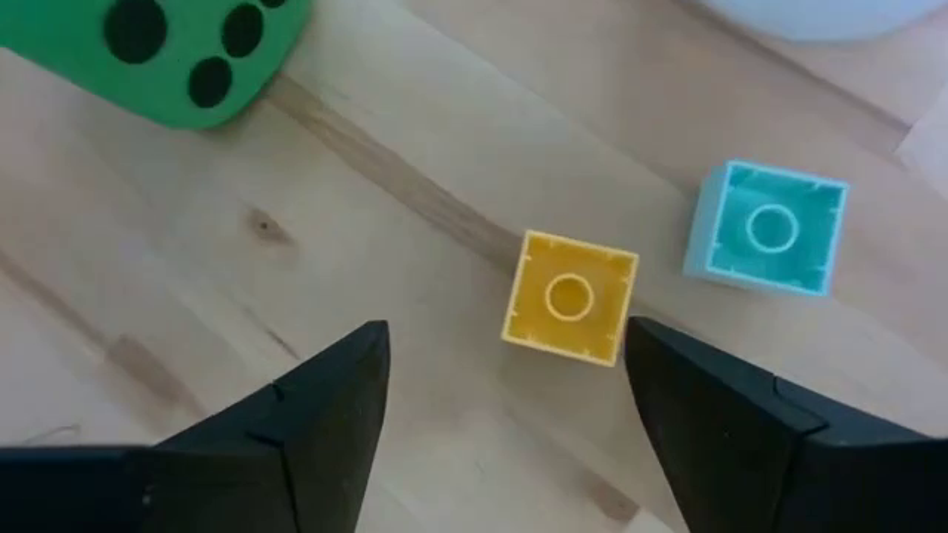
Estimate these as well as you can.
How far into the scene is the teal block @ (x=768, y=227), counting from the camera? Answer: The depth is 13.4 cm.
Distance, please: fingertips to the small yellow block @ (x=571, y=296). Answer: 3.4 cm away.
Test item: indicate whether the teal block @ (x=768, y=227) is located left or right of the gripper. Answer: Right, I think.
